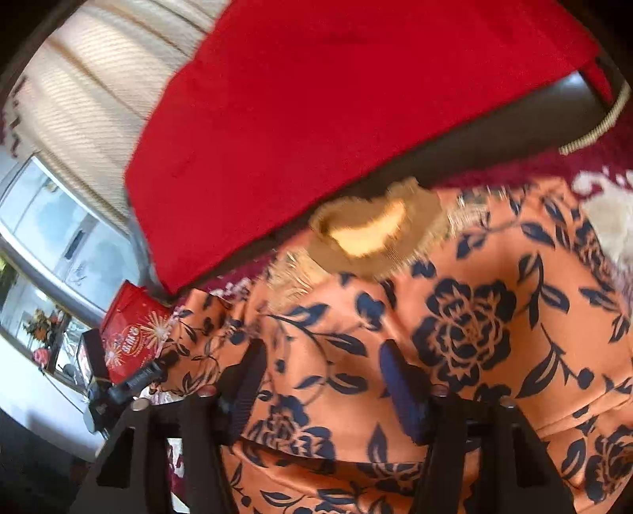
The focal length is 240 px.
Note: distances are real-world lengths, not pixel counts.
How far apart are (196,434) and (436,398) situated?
0.08 m

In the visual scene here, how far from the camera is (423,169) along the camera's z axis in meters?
0.28

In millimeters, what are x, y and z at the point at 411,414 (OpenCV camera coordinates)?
(35, 52, 74)

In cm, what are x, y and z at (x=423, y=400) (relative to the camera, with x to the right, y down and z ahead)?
(3.9, 4.6, 7.4)

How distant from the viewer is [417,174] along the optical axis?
0.953 ft

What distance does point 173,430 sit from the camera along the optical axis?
2.42 inches

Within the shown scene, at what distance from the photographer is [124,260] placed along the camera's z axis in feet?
3.53

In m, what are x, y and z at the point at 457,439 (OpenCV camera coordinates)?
(0.042, 0.048, 0.050)

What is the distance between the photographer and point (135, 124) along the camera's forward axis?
715 mm

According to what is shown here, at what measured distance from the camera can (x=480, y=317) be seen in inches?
5.23

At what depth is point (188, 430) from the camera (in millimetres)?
55

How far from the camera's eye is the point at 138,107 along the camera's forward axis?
2.125 feet

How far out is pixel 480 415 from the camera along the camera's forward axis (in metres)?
0.06
